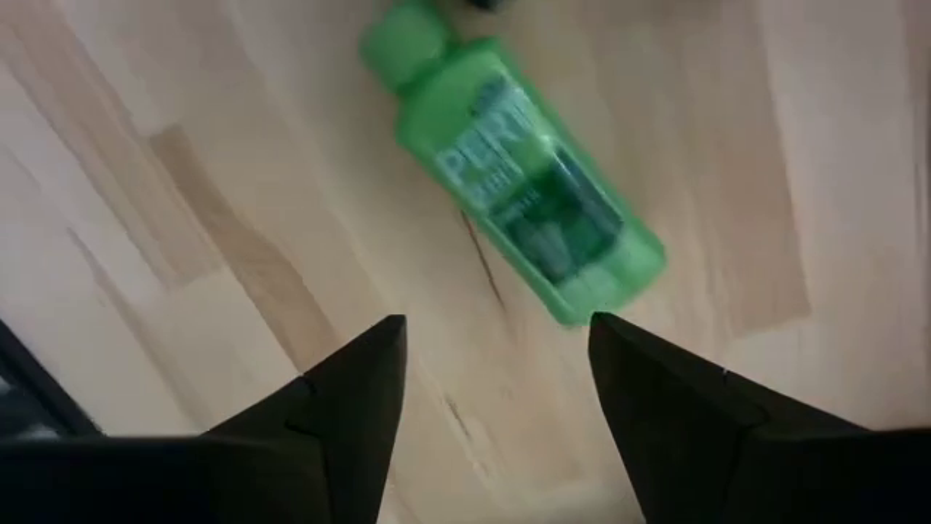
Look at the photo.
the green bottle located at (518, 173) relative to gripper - Right by 0.1 inches, up by 1.3 inches, forward by 0.8 inches
